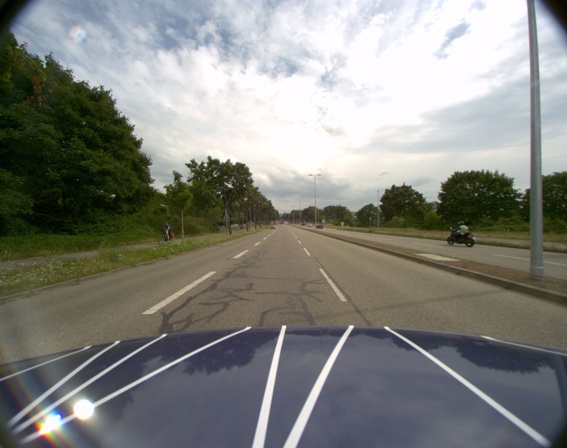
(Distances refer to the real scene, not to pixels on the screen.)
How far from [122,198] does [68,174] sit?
19.3 feet

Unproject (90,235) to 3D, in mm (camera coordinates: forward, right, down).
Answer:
(13856, -13477, 619)

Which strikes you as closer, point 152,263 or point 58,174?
point 152,263

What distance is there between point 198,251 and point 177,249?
4.62ft

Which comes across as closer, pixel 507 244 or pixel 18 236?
pixel 18 236

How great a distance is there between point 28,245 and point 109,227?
4.80 meters

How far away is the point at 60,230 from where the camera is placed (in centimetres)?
1540

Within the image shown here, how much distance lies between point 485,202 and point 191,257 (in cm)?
5550

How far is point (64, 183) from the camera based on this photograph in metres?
11.7

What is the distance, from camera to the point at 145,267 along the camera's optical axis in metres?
8.69

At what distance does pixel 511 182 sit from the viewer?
1353 inches

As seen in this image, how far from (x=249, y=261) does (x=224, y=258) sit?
1.82 metres

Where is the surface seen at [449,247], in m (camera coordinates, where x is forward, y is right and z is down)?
(13.12, 10.87, 1.41)

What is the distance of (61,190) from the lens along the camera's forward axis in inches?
447

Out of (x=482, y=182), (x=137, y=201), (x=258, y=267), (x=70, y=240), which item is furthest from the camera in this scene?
(x=482, y=182)

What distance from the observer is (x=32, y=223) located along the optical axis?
43.9 ft

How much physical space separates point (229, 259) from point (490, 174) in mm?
47996

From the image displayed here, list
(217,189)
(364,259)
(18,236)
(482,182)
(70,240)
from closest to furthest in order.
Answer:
(364,259) < (18,236) < (70,240) < (217,189) < (482,182)

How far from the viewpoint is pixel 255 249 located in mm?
13882

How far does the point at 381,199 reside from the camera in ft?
166

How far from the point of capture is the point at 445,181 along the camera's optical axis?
137 ft

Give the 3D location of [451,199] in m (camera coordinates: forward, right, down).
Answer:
(38.18, 31.92, -5.15)

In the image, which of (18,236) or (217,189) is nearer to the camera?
(18,236)
